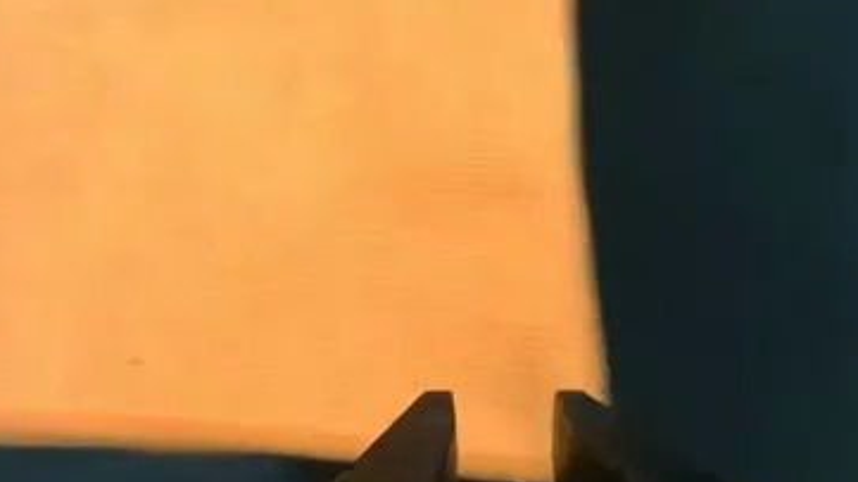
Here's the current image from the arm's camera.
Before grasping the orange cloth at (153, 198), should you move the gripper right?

No

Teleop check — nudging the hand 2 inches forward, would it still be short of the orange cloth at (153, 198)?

Yes

